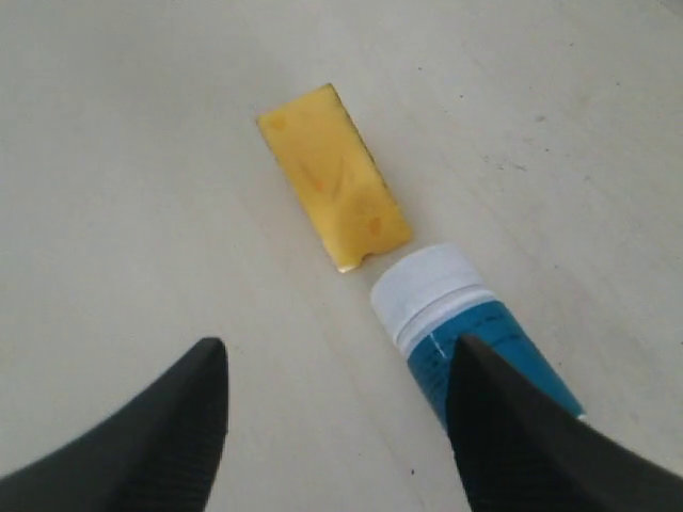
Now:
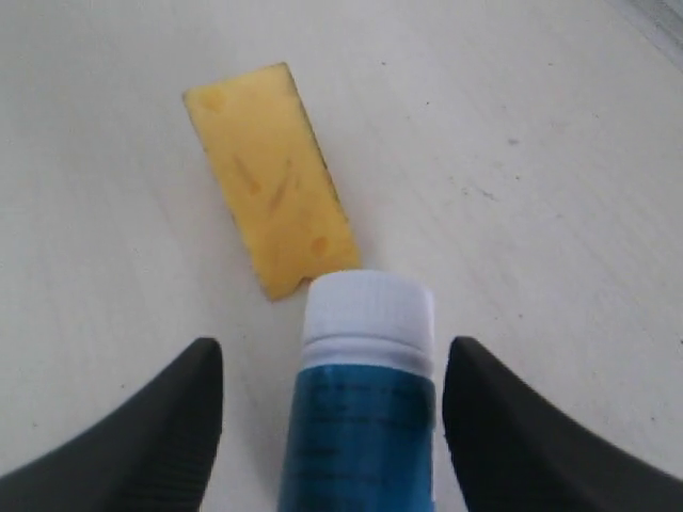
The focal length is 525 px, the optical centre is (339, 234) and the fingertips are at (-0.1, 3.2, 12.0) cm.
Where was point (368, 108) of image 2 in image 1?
[408, 106]
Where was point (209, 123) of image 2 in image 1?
[277, 139]
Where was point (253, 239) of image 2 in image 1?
[322, 227]
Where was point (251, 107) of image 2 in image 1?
[307, 122]
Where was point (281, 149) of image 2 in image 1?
[334, 152]
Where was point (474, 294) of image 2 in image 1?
[514, 253]
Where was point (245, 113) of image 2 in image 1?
[304, 127]
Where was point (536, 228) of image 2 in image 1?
[566, 191]
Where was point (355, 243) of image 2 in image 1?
[405, 220]
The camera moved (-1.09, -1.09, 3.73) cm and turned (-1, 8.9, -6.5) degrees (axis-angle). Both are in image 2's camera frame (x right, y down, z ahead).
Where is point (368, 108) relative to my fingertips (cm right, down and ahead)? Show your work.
In image 1: (408, 106)
Lens distortion: small
With the camera's turn undone = (408, 106) rotated by (1, -8.9, 6.5) degrees = (341, 102)
Disparity in x = 341 - 368 = -27 px
Pixels from centre = 341 - 339 = 2 px
Depth = (focal length × move right - pixels from centre × move ahead) / disparity = (525 × (-1.09) - 2 × 3.73) / (-27) = (-572.25 - 7.46) / (-27) = -579.71 / (-27) = 21.5 cm
Right of the camera = (x - centre x) × depth / focal length = (368 - 339) × 21.5 / 525 = 1.2 cm
Down from the camera = (y - centre y) × depth / focal length = (108 - 234) × 21.5 / 525 = -5.2 cm
Offset = (right, down, depth) - fingertips = (1.2, -5.2, 21.5) - (-0.1, 3.2, 12.0) = (1.3, -8.4, 9.5) cm
Between the fingers? no
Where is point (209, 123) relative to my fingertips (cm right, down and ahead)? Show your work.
In image 1: (277, 139)
Lens distortion: small
With the camera's turn undone = (277, 139) rotated by (1, -8.9, 6.5) degrees = (204, 115)
Disparity in y = 115 - 123 = -8 px, too small to triangulate
Estimated depth ≈ 16.0 cm
Right of the camera = (x - centre x) × depth / focal length = (209 - 339) × 16.0 / 525 = -4.0 cm
Down from the camera = (y - centre y) × depth / focal length = (123 - 234) × 16.0 / 525 = -3.4 cm
Offset = (right, down, depth) - fingertips = (-4.0, -3.4, 16.0) - (-0.1, 3.2, 12.0) = (-3.9, -6.6, 4.0) cm
Between the fingers? no
